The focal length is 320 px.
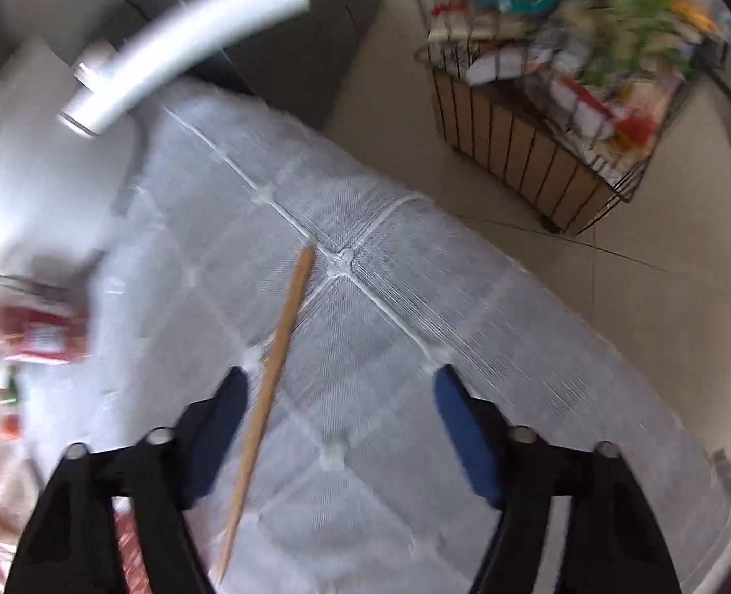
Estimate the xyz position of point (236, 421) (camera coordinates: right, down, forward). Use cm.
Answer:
(-4.5, 4.4, 10.0)

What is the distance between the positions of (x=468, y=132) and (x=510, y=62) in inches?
6.71

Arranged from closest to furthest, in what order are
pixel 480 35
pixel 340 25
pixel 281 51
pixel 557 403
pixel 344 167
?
1. pixel 557 403
2. pixel 344 167
3. pixel 480 35
4. pixel 281 51
5. pixel 340 25

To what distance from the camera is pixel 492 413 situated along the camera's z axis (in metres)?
0.087

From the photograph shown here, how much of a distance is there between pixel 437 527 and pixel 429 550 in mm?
15

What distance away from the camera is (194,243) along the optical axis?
0.192 metres

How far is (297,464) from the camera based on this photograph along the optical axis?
14.7 cm

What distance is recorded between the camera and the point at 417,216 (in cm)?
16.0

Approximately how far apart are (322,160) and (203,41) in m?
0.116

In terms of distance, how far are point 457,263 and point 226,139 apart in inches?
7.54

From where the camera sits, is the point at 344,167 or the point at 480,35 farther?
the point at 480,35

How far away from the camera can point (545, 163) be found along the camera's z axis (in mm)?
309

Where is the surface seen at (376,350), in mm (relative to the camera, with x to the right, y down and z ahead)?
(6, 25, 150)

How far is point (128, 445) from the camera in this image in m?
0.177

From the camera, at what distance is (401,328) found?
0.149 metres

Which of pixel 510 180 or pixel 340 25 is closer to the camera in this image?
pixel 510 180

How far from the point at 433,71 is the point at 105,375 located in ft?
1.565

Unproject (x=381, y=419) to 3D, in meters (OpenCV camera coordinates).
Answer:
(0.008, 0.057, 0.143)

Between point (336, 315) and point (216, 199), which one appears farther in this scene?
point (216, 199)

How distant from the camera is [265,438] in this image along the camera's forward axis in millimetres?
154

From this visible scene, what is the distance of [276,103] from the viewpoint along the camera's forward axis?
1.338ft

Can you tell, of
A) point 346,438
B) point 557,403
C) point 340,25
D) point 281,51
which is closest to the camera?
point 557,403

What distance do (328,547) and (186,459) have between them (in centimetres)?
11.7
